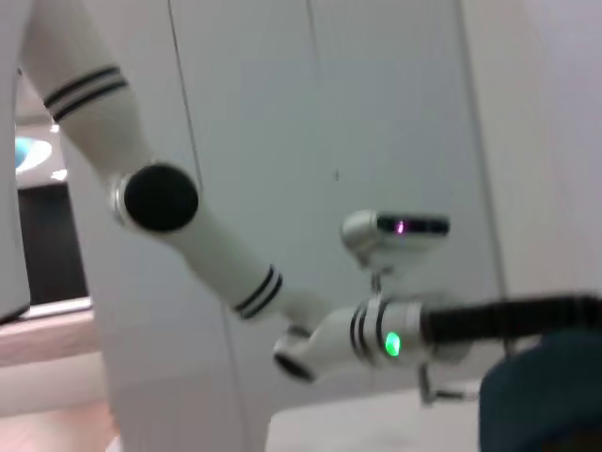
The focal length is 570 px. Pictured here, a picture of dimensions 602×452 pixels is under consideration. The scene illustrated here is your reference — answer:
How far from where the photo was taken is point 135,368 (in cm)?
168.5

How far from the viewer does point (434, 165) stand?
150.3 centimetres

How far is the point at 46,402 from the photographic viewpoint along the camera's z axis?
3564 mm

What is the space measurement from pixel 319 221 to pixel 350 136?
0.243m

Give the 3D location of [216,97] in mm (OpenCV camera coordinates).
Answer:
(-241, -348, 1522)

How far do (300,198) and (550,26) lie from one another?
742mm

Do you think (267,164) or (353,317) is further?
(267,164)

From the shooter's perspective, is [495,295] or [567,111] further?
[495,295]

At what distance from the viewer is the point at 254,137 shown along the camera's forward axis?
5.010 ft

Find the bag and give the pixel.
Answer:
(542, 395)

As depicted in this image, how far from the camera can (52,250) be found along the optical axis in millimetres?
4032

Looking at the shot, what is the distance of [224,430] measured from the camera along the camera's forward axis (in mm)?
1677

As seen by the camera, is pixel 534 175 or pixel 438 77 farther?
pixel 438 77

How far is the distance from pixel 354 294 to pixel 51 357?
3587mm

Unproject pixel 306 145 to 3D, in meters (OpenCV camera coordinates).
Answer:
(-0.003, -0.221, 1.521)

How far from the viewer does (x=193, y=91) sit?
152.4 centimetres

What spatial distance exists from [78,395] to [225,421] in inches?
91.87

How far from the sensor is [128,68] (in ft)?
4.996
